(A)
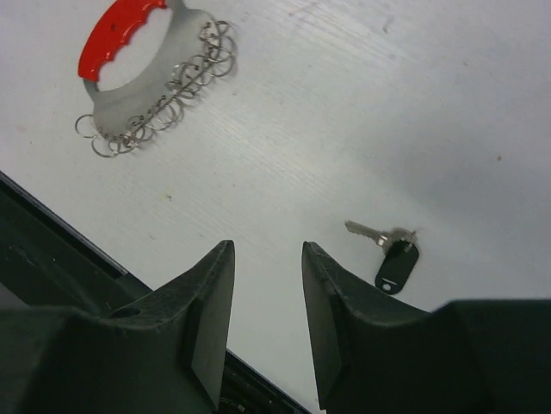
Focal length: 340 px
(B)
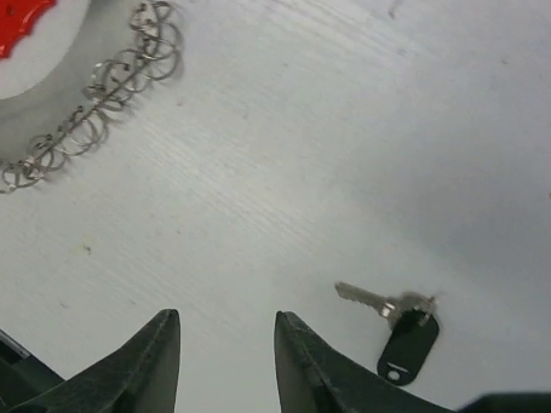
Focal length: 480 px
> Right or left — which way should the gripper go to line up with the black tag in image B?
right
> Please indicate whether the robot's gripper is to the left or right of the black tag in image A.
left
